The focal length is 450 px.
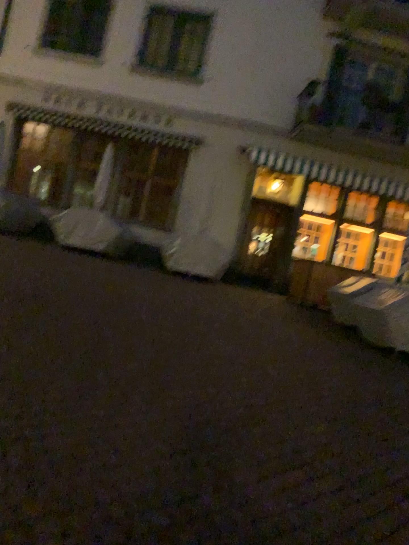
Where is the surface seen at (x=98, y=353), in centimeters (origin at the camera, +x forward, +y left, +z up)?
(344, 80, -66)

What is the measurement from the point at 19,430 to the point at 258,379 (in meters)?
2.03

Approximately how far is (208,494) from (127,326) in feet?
7.36

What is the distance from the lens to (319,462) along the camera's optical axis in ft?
8.99

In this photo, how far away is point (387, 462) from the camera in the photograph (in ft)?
9.22

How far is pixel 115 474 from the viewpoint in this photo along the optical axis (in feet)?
7.01

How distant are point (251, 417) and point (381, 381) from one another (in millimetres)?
1822

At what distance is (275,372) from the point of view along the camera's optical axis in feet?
12.9

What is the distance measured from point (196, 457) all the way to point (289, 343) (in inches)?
105

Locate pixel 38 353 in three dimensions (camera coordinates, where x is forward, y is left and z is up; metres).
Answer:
(3.16, 1.15, -0.61)

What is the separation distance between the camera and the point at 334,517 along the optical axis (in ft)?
7.21

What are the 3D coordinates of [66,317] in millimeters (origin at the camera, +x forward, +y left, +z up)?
(3896, 1184, -435)

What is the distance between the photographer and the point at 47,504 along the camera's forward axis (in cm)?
183

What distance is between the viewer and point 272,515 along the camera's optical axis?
6.88ft

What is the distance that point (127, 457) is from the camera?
2.29 metres

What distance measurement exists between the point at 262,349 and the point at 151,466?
7.93 ft

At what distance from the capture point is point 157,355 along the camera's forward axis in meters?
3.82
